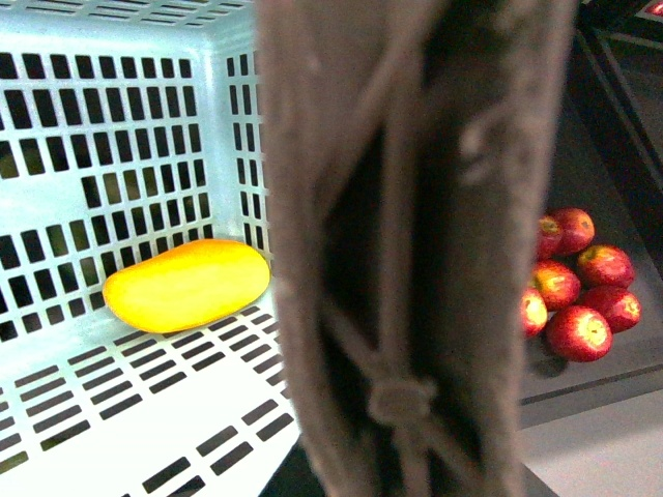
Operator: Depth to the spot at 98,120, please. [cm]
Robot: 26.1 cm.
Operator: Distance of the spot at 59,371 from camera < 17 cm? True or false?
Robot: false
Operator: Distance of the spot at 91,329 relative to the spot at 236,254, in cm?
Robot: It comes to 11.2 cm.
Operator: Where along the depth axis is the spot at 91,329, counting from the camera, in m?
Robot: 0.287 m from the camera.
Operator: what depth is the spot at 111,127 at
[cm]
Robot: Approximately 26.2 cm.
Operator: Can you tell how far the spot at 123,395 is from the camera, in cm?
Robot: About 24.1 cm.
